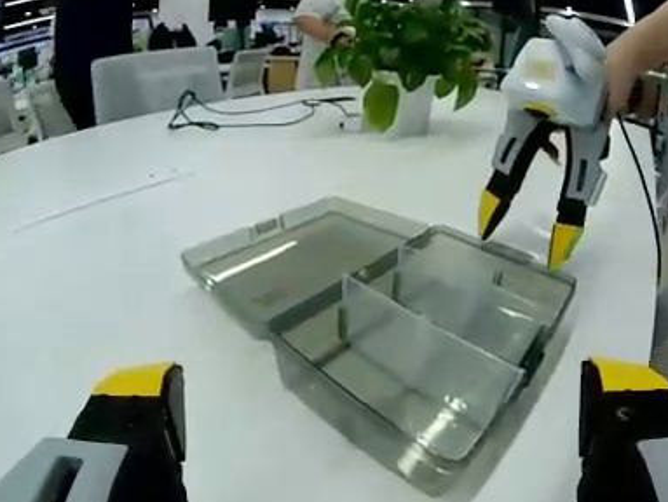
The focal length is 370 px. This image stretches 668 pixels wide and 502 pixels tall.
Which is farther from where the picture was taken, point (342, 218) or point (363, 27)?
point (363, 27)

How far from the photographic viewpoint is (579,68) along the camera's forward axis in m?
0.17

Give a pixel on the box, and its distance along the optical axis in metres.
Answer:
(405,332), 0.188 metres

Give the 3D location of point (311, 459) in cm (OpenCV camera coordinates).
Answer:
(-1.4, 10.5, 16.3)

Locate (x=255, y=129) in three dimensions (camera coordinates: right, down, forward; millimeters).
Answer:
(-168, -248, 727)

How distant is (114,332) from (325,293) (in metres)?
0.16

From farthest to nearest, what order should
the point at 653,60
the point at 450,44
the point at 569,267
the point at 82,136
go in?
1. the point at 82,136
2. the point at 450,44
3. the point at 569,267
4. the point at 653,60

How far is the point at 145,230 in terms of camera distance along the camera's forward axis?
14.14 inches

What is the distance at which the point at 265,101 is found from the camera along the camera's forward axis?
105.3 centimetres

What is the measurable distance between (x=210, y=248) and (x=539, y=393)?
0.824 ft

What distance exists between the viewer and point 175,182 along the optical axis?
18.73 inches

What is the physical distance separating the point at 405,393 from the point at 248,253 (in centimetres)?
15.3

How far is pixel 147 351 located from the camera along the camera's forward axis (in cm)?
21.9

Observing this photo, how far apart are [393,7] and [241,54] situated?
2379 mm

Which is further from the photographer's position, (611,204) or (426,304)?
(611,204)

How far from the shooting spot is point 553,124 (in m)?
0.26

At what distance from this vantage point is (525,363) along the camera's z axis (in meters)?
0.15

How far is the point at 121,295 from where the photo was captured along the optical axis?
26.6 cm
